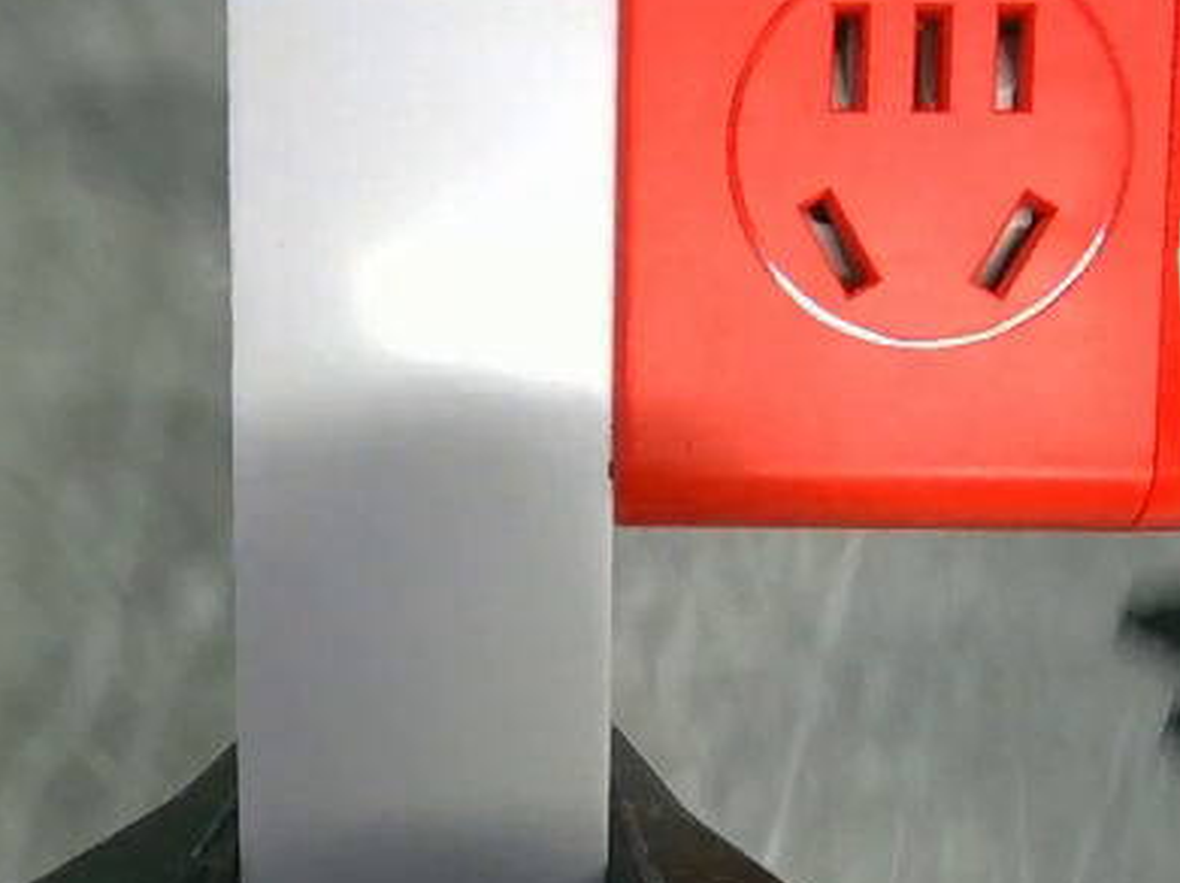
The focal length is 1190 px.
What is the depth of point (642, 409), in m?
0.093
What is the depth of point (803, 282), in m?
0.092
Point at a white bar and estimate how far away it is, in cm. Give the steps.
Location: (419, 4)
Endpoints: (240, 586), (606, 586)
Span in the image = 606 - 240 = 366 px
Physical span ≈ 2.8 cm
Distance from the camera = focal length * physical span / span in the image = 1190 * 2.8 / 366 = 9.1 cm
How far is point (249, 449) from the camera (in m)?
0.089
